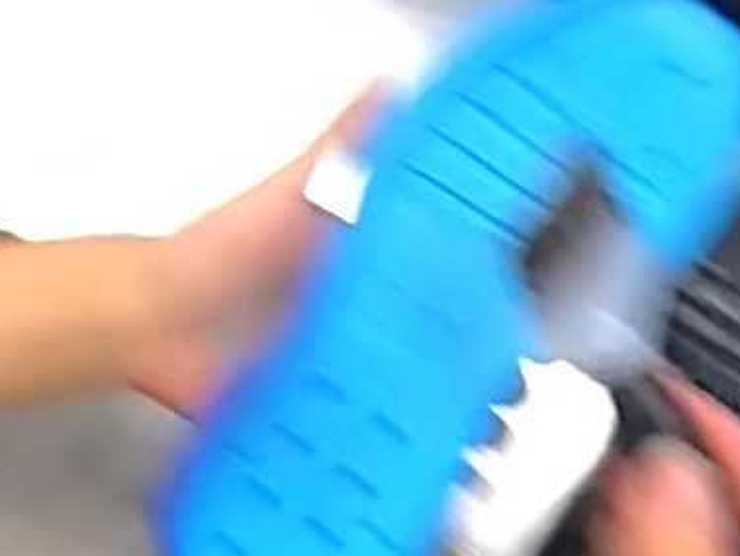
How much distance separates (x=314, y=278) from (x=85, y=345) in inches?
2.85

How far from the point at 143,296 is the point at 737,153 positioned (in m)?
0.18

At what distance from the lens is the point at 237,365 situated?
371mm

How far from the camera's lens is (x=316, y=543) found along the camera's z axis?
38.0 cm

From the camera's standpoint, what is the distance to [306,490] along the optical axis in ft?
1.24

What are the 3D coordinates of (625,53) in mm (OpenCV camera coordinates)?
(71, -63, 350)

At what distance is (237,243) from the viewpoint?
367mm

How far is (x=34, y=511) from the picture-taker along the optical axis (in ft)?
1.53

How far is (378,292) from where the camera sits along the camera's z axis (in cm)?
36.8

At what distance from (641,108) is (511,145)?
3.7 centimetres

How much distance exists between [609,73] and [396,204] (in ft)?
0.23

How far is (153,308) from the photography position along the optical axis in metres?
0.37

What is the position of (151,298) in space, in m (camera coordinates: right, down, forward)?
(-0.065, 0.006, 0.370)

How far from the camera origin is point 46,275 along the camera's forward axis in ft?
1.22

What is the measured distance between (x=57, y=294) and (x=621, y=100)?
17.5cm

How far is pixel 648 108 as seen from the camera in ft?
1.17

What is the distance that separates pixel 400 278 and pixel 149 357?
79mm

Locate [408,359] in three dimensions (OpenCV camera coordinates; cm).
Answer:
(1.1, 2.4, 37.0)
